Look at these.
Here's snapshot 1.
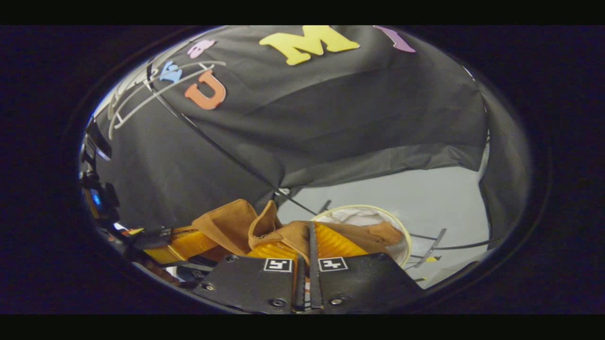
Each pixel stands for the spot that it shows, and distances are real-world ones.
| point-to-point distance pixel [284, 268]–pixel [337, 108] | 90.9 centimetres. |
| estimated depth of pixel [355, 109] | 73.8 centimetres. |
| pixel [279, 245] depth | 10.7 centimetres. |
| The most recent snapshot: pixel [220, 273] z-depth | 6.3 centimetres. |
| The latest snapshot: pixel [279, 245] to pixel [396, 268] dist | 8.3 centimetres. |
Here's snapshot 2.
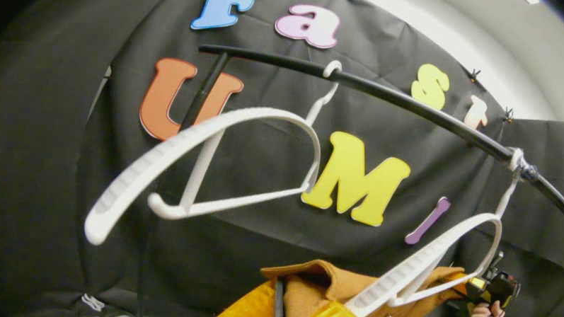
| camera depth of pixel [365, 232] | 66.7 centimetres. |
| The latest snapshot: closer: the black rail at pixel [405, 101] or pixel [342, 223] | The black rail at pixel [405, 101]. |
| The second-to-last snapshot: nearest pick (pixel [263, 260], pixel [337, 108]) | Pixel [263, 260]. |
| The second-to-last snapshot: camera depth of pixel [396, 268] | 6.2 centimetres. |
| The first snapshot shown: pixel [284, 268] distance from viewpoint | 7.3 centimetres. |
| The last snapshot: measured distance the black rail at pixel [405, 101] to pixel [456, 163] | 75.3 centimetres. |
